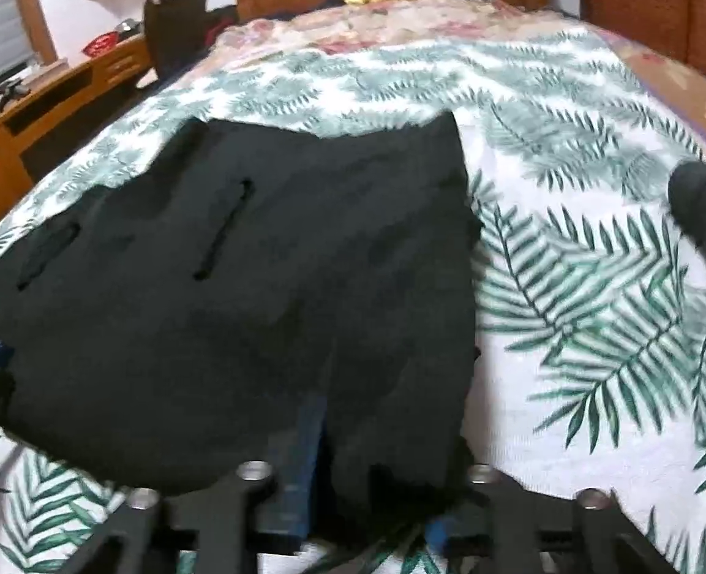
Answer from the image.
Question: Which one is deeper in the image, the spot at (204, 4) or the garment at (229, 301)?
Answer: spot at (204, 4)

Question: What's the camera depth reading for the spot at (212, 317), in centimeters?
Answer: 15.9

Question: Need to know if the spot at (472, 528) is further from the camera than the spot at (123, 151). Return a boolean.
Answer: False

Question: Estimate how far the garment at (229, 301) lies from the spot at (357, 508) in the physical scene. Measure in centimeters.
Answer: 10.7

Question: Of the two, the spot at (649, 205) and the spot at (357, 508), which one is farther back?
Answer: spot at (649, 205)

Question: Compute the depth of the spot at (598, 103) in camera coordinates. Measure in centimeters.
Answer: 33.5

Question: Not the pixel distance, the real one: how far is the spot at (598, 103) from the spot at (649, 205), in centimeters?
Answer: 22.0

